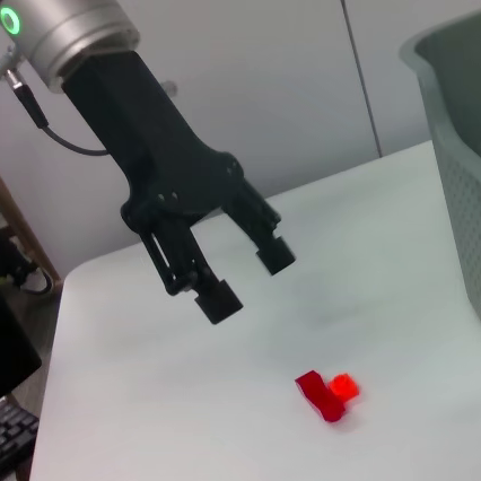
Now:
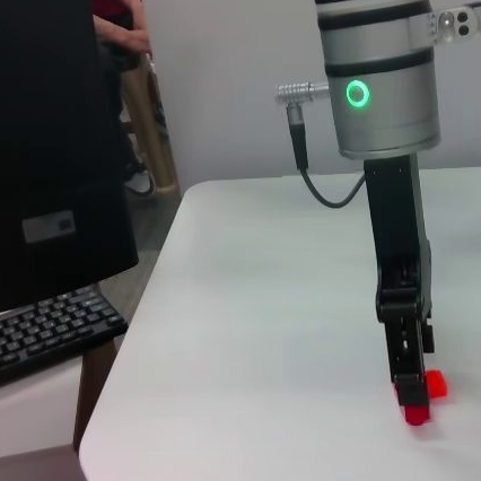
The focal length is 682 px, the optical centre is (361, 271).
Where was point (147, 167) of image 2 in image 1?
[38, 264]
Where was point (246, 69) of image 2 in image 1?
[89, 143]
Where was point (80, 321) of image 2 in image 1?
[2, 438]
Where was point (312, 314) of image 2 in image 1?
[217, 359]
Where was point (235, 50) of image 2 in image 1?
[72, 128]
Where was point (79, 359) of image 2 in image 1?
[13, 476]
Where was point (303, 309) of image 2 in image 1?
[207, 358]
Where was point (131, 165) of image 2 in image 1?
[21, 267]
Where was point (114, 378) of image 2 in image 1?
out of view
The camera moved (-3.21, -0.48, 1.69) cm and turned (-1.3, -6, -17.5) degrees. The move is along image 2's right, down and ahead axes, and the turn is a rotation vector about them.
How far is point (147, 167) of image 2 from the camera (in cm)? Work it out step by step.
In image 1: (38, 264)
Lens distortion: small
Without the rotation = (38, 264) rotated by (1.3, 6, 17.5) degrees = (138, 167)
Disparity in x = 138 − 147 = -9 px, too small to triangulate
Depth by eye ≈ 263.1 cm
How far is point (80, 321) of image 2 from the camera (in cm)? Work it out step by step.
In image 1: (2, 438)
Lens distortion: too large to triangulate
Depth by eye ≈ 85.8 cm
